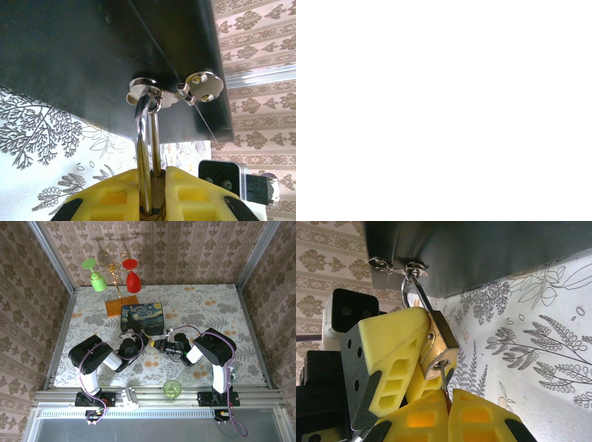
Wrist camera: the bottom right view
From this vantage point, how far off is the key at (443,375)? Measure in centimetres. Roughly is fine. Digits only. 10
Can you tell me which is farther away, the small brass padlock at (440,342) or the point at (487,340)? point at (487,340)
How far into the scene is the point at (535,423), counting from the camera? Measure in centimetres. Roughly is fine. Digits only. 9
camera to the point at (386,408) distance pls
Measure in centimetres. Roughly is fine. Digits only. 10
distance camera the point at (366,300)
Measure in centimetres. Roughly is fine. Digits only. 18
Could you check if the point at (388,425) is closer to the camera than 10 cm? Yes.
